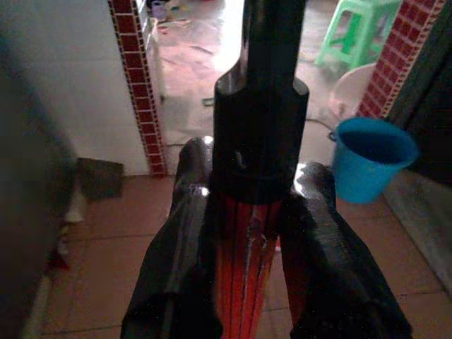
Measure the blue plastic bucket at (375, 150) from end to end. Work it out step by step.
Actual size: about 30.2 cm
Opposite edges: (371, 200), (379, 119)
Apparent size = sqrt((379 - 371)^2 + (200 - 119)^2) = 81 px
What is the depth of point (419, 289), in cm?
87.3
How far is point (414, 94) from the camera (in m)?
1.054
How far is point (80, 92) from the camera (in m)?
0.900
